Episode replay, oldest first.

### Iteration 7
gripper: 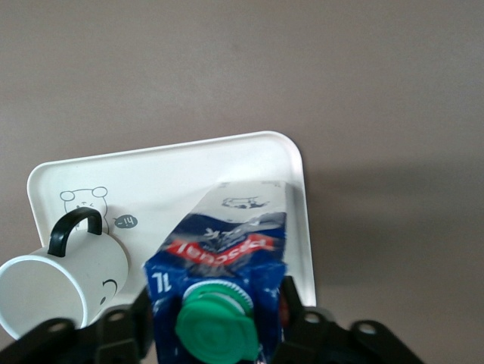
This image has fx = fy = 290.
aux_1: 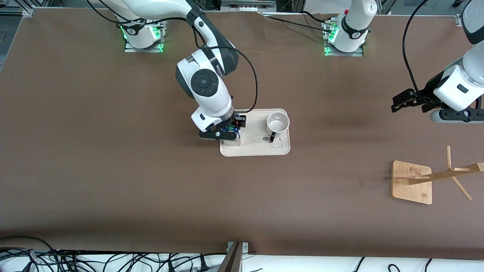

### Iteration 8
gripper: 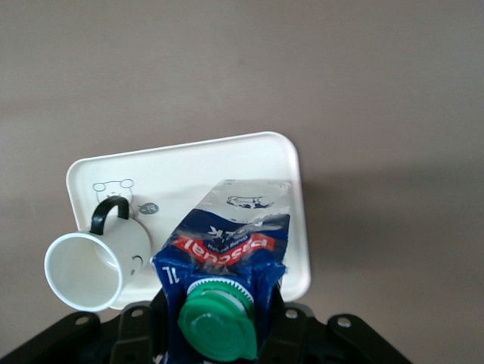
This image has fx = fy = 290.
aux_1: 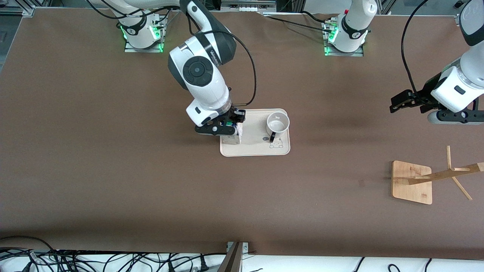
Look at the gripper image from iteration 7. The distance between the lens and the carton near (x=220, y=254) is one hundred thirty-nine millimetres.
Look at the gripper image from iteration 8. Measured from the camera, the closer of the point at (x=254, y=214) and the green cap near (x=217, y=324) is the green cap near (x=217, y=324).
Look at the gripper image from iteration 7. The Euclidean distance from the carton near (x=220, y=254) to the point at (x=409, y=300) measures two hundred sixty-six millimetres.
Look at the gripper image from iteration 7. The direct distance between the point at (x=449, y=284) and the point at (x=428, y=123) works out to one hundred sixty-seven millimetres.
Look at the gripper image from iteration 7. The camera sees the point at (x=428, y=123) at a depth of two hundred seventy-three millimetres.
